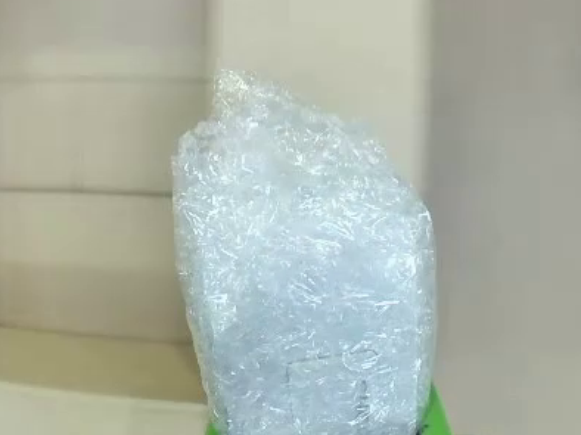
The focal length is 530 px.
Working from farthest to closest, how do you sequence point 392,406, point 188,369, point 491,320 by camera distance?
point 491,320, point 188,369, point 392,406

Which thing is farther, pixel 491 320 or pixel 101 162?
pixel 491 320

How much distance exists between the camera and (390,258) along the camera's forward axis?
111mm

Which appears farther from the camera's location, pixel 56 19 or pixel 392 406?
pixel 56 19

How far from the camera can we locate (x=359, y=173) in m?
0.111

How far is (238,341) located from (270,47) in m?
0.218

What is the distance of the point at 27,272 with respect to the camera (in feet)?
1.378

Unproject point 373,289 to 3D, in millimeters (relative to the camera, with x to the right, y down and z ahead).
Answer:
(18, 15, 112)

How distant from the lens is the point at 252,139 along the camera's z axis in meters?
0.111

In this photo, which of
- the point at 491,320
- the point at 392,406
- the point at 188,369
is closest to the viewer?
the point at 392,406

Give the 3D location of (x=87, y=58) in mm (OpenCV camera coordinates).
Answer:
(-160, -129, 393)

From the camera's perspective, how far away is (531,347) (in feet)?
1.438

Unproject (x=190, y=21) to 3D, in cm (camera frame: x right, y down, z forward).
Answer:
(-7.6, -15.2, 39.0)

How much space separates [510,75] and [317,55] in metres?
0.198

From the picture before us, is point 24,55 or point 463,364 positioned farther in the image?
point 463,364

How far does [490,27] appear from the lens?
397 millimetres

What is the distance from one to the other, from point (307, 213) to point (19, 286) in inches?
15.73

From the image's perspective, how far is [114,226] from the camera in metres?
0.414

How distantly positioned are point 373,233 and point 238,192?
29 millimetres

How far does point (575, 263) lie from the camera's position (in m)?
0.427

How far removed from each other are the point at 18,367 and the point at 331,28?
32.6 cm

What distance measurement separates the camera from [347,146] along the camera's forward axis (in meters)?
0.112
